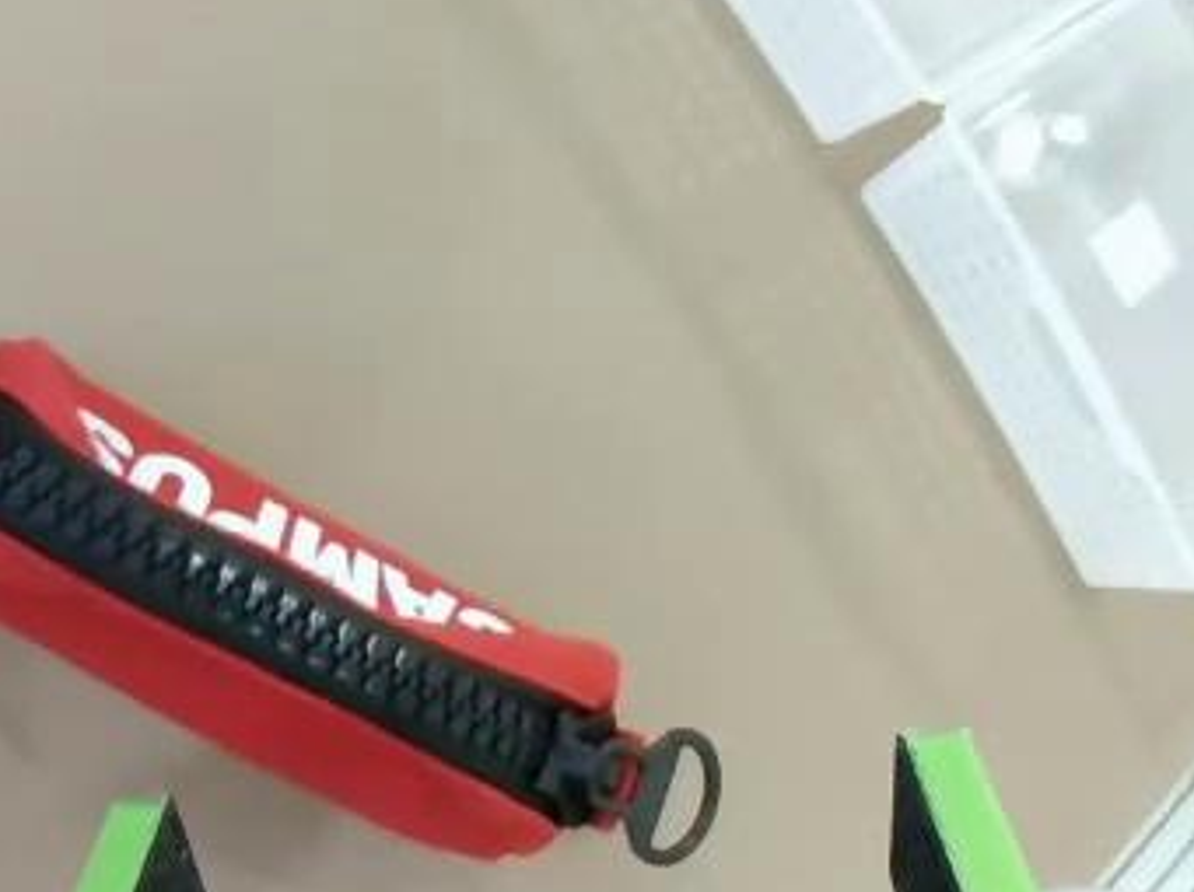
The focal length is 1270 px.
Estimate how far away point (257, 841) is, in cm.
38.0
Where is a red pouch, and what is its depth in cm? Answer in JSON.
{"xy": [78, 522], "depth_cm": 27.6}
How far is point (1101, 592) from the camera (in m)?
0.488
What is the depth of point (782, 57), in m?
0.467
